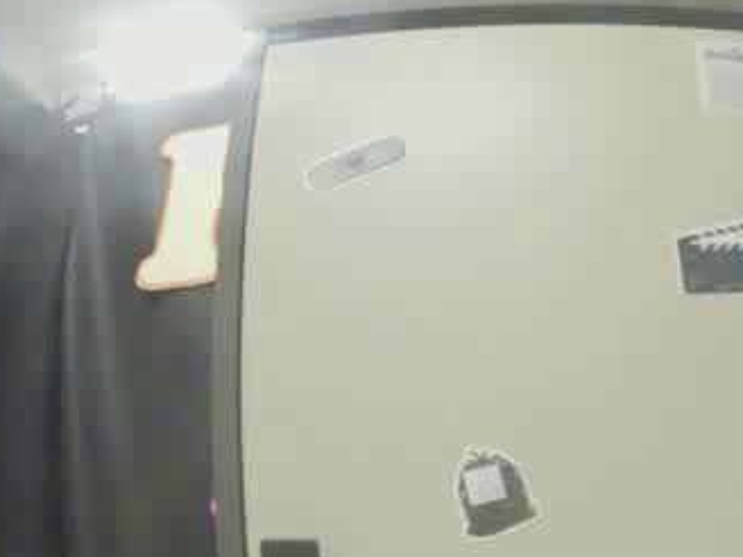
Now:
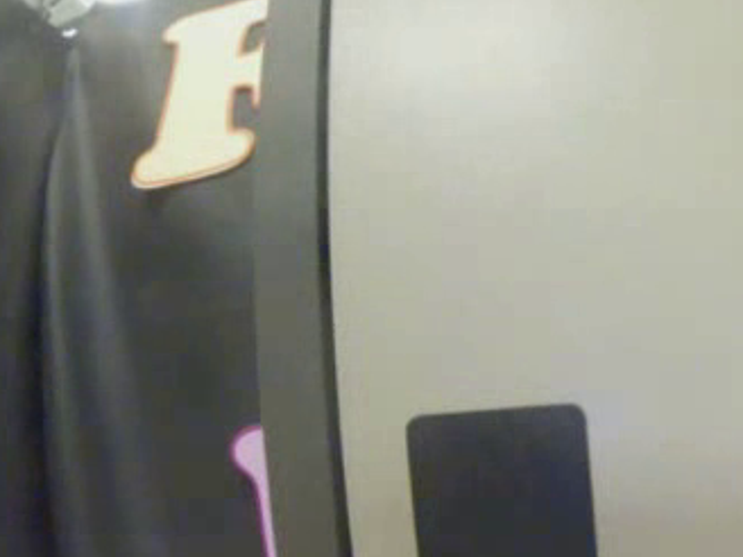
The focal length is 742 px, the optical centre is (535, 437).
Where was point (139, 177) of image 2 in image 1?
[140, 279]
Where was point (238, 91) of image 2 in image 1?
[221, 208]
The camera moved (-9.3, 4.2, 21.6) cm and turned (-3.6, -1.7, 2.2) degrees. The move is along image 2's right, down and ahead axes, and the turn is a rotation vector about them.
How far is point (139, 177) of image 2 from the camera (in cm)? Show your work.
Same point in image 1: (140, 279)
Lens distortion: too large to triangulate
Estimated depth ≈ 73.1 cm
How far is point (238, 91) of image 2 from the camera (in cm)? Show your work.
Same point in image 1: (221, 208)
Lens distortion: too large to triangulate
Estimated depth ≈ 72.8 cm
